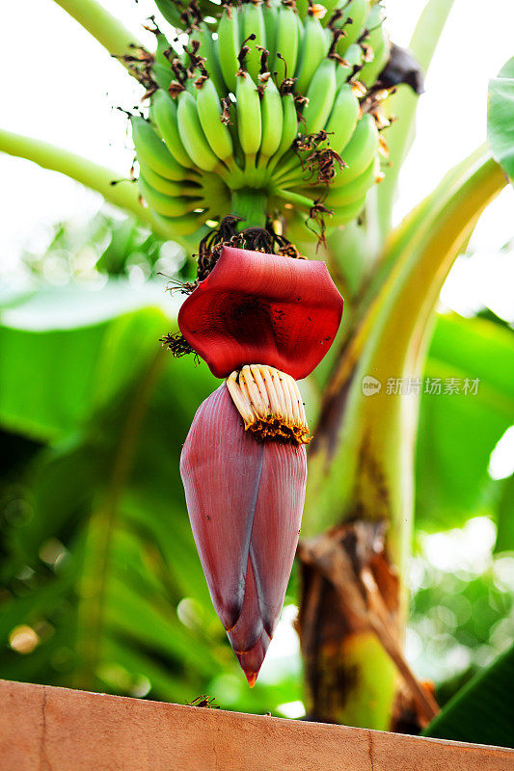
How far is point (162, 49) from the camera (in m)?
1.91
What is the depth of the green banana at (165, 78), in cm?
190.9
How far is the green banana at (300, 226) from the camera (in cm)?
192.7
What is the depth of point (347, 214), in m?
1.94
